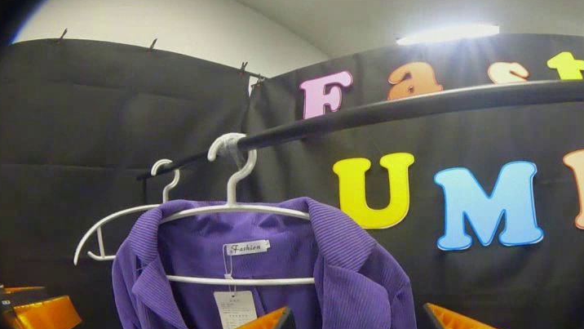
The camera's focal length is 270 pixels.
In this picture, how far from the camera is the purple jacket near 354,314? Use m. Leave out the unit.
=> 0.200
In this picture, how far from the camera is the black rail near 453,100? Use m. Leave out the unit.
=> 0.143
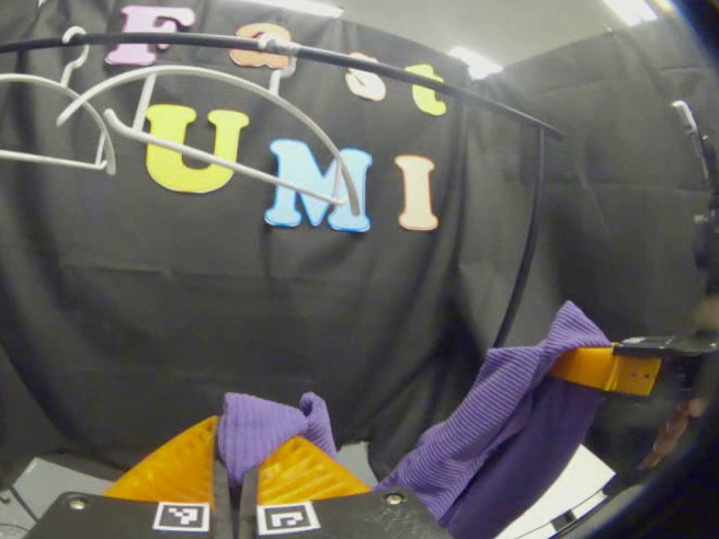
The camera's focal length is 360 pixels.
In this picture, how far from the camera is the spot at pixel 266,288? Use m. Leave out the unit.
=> 1.003
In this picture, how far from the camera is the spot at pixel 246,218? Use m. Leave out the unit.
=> 0.967
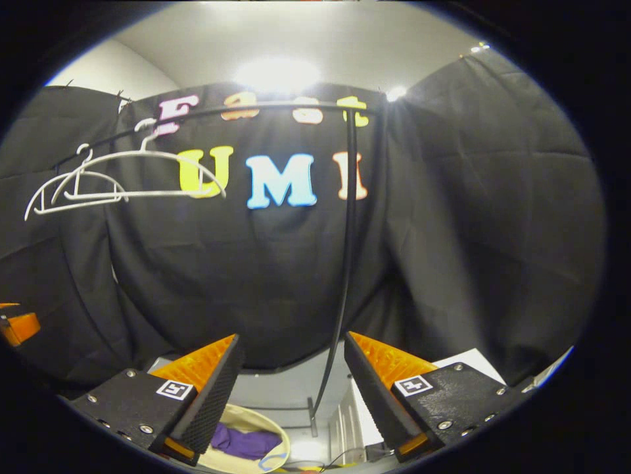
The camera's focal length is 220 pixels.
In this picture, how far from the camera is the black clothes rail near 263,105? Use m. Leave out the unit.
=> 0.306
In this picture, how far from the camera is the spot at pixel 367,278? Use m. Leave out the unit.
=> 1.203
